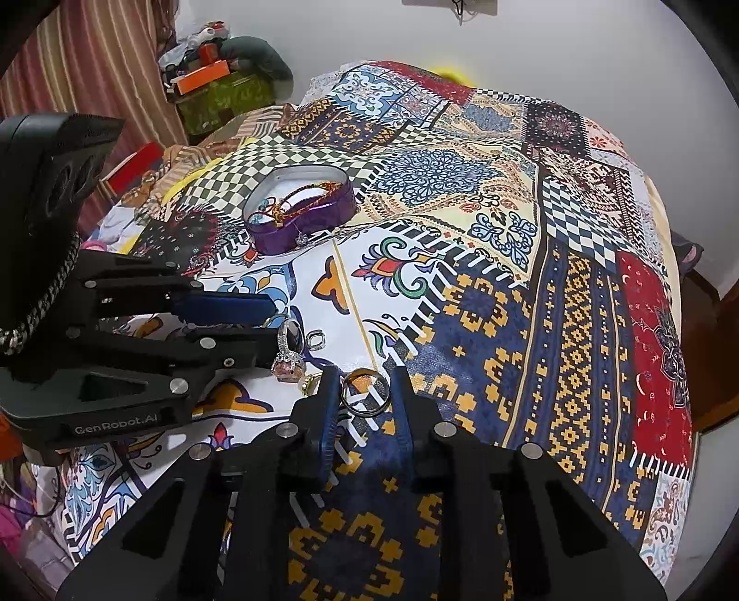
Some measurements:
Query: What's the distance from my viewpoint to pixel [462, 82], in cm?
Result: The depth is 93.3 cm.
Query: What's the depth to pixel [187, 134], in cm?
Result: Depth: 132.1 cm.
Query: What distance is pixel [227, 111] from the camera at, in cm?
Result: Around 94.6 cm.
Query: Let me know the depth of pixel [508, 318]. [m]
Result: 0.150 m from the camera.
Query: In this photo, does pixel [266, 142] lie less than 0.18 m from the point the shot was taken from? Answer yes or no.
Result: No
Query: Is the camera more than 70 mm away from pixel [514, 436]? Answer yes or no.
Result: Yes
